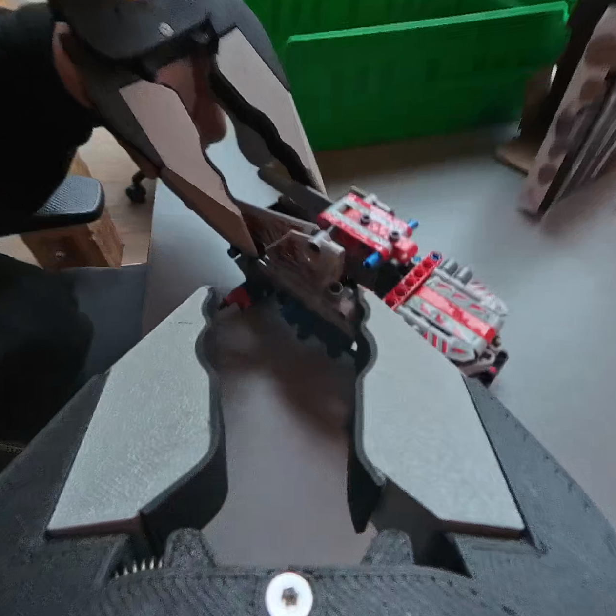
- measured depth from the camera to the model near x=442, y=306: 180 mm
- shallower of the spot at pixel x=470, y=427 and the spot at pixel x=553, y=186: The spot at pixel x=470, y=427
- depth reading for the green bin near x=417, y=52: 347 mm
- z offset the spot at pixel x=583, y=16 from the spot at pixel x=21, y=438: 128 mm
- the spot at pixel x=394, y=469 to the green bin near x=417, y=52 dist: 375 mm
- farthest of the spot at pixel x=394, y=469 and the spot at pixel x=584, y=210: The spot at pixel x=584, y=210
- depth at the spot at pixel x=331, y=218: 189 mm
